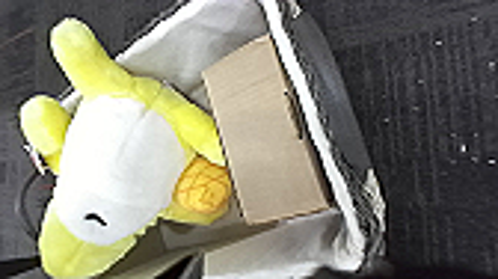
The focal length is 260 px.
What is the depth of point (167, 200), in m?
0.331
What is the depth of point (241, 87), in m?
0.253
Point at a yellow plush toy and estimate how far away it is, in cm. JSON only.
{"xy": [131, 155], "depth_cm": 29.3}
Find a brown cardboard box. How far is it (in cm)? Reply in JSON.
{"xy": [271, 164], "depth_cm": 23.6}
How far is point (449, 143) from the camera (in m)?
0.300
